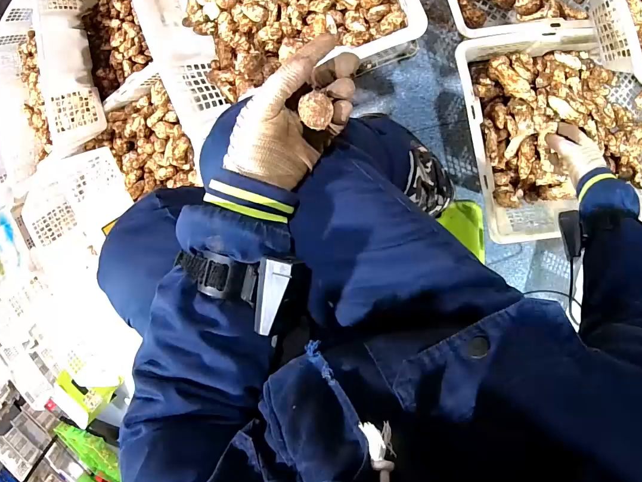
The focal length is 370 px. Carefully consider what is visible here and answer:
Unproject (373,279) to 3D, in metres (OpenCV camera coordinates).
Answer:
(0.050, 0.036, 0.341)

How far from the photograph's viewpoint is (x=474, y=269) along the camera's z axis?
360 millimetres

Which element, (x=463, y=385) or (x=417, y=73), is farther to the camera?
(x=417, y=73)

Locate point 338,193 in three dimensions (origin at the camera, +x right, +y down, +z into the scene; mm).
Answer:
(16, -45, 350)

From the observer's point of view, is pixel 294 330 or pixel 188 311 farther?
pixel 294 330

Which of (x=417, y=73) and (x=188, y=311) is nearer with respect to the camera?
(x=188, y=311)

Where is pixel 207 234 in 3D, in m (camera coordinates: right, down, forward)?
(-0.091, -0.006, 0.282)

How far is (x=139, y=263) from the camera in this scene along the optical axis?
0.380 m

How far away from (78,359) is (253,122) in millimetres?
1295

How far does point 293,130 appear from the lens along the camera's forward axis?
0.996ft

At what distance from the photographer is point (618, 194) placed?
1.161 ft

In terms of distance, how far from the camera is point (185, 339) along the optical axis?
28.0cm

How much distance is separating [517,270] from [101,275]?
32.40 inches

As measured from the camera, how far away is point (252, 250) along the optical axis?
0.291 meters

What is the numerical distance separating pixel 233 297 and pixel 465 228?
0.486 metres

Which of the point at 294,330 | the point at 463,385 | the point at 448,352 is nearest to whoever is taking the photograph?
the point at 463,385

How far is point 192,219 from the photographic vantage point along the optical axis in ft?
0.939

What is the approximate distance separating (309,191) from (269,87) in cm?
11.0

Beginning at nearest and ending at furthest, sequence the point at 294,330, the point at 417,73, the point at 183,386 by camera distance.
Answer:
the point at 183,386 → the point at 294,330 → the point at 417,73

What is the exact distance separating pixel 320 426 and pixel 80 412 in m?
1.923

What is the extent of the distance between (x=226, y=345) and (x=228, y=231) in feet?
0.310

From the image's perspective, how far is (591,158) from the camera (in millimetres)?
429

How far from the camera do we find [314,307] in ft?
1.217
